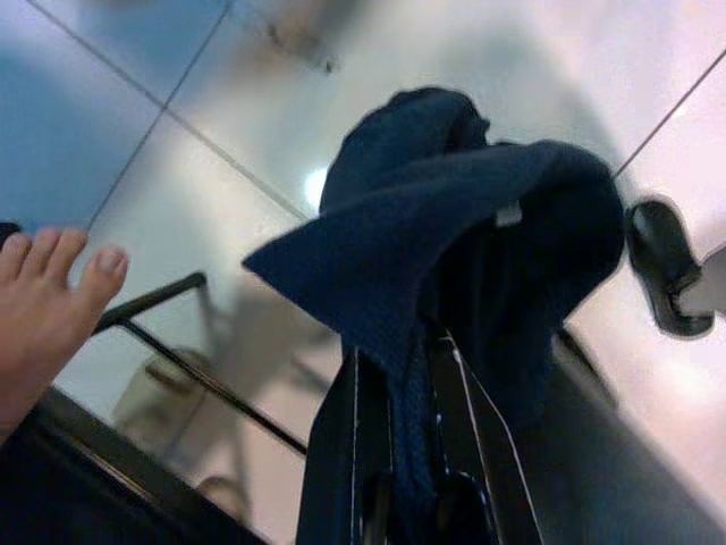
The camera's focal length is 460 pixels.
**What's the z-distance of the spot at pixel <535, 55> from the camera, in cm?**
approximately 63.2 cm

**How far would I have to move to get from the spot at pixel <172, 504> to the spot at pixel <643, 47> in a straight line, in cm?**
approximately 74.8 cm

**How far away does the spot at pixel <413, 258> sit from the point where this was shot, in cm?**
approximately 8.0 cm

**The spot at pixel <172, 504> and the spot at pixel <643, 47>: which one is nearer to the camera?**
the spot at pixel <172, 504>

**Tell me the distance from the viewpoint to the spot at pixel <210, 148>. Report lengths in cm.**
approximately 72.1 cm

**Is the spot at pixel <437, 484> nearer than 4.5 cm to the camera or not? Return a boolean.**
false

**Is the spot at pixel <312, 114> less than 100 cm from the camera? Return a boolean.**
true

